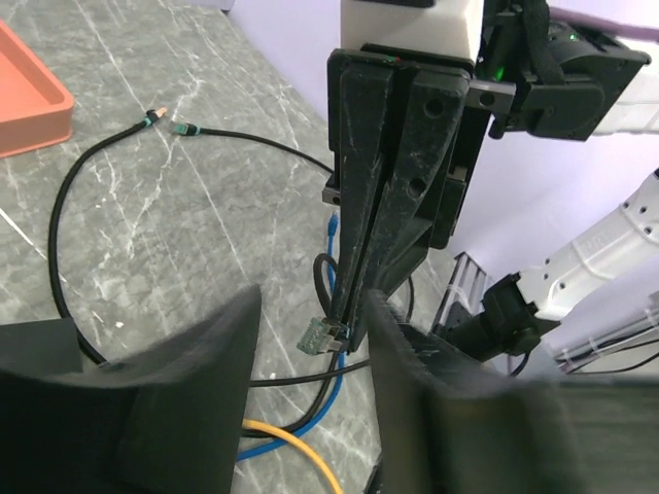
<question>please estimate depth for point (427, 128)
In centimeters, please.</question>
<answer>Approximately 16.0 centimeters</answer>
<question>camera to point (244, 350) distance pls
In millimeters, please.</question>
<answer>Approximately 125 millimeters</answer>
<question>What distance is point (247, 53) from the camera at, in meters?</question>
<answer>Approximately 0.764 meters</answer>
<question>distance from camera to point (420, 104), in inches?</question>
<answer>Approximately 6.2 inches</answer>
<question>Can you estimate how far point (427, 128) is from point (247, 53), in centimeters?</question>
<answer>Approximately 71.3 centimeters</answer>
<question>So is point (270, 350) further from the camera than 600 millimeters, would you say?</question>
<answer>Nope</answer>
